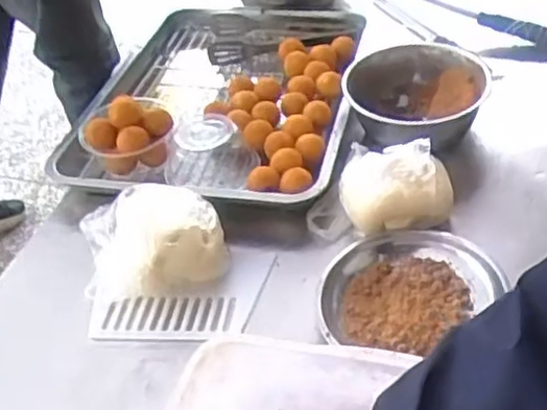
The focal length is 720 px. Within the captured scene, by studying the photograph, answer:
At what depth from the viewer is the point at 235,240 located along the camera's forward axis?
844 millimetres

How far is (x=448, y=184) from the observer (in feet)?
2.56

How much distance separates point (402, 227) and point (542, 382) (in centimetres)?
44.3

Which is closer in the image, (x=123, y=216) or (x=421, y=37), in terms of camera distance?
(x=123, y=216)

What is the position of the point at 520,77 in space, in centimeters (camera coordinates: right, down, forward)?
(37.2, -19.2, 104.2)

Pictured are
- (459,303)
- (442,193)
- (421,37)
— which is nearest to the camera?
(459,303)

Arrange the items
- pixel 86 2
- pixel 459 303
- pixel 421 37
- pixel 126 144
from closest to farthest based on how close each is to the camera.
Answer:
1. pixel 459 303
2. pixel 126 144
3. pixel 421 37
4. pixel 86 2

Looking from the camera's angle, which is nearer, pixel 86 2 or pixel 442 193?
pixel 442 193

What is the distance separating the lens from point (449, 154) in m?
0.86

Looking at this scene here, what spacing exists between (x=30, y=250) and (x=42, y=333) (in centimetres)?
13.6

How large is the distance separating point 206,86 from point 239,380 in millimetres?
633

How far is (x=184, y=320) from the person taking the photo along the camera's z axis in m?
0.75

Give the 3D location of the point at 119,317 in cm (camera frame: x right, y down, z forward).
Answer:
(-15.3, 11.3, 75.2)

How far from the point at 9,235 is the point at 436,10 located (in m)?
1.51

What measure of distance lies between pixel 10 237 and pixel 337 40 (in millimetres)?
1427

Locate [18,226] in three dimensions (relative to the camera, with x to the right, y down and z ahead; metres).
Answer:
(-0.726, 0.061, 2.181)

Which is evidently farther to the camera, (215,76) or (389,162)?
(215,76)

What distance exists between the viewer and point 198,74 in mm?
1092

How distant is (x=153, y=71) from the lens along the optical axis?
1101 millimetres

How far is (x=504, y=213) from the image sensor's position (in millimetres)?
815

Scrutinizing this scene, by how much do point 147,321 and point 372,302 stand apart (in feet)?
0.74

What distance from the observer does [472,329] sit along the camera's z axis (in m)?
0.36

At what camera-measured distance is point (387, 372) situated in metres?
0.48
